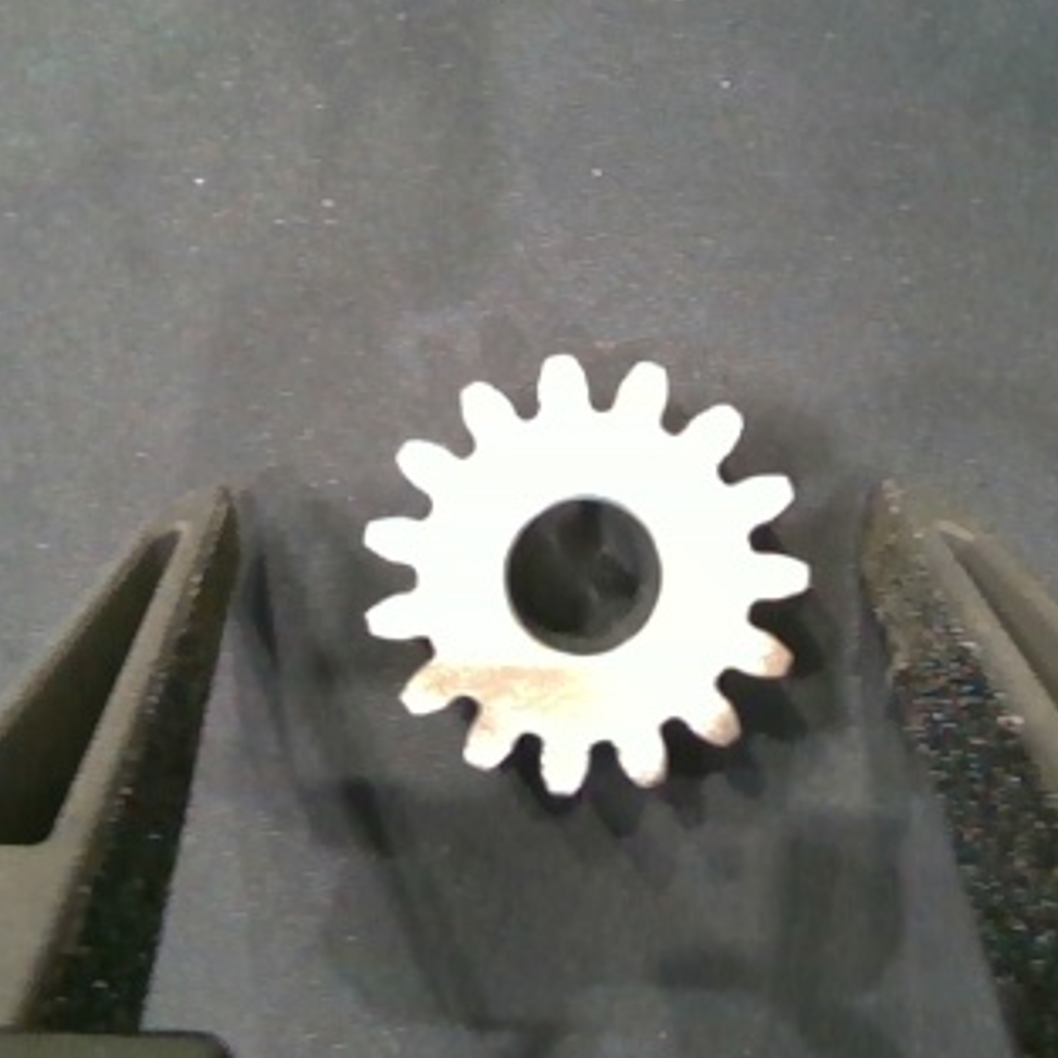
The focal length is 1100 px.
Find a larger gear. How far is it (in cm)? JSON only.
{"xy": [579, 454], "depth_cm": 10.9}
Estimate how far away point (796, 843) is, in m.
0.134
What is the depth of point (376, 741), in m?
0.136
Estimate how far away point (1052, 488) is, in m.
0.131
